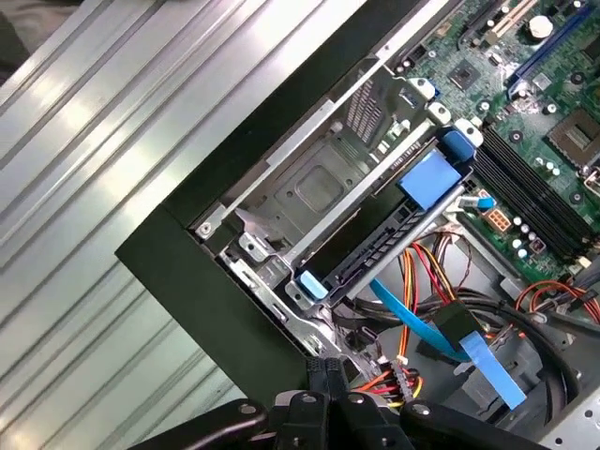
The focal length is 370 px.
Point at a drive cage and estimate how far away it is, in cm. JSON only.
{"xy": [319, 187], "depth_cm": 34.8}
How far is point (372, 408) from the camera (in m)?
0.10
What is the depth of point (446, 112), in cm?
19.0
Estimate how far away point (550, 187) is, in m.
0.32
